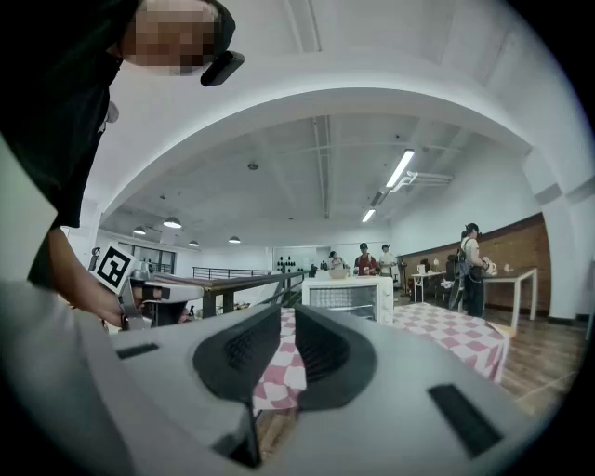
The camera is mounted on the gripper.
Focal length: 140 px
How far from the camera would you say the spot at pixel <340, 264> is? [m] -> 4.01
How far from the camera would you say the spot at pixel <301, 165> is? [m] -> 3.28
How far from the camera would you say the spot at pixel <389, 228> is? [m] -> 5.06
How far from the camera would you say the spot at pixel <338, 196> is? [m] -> 4.68
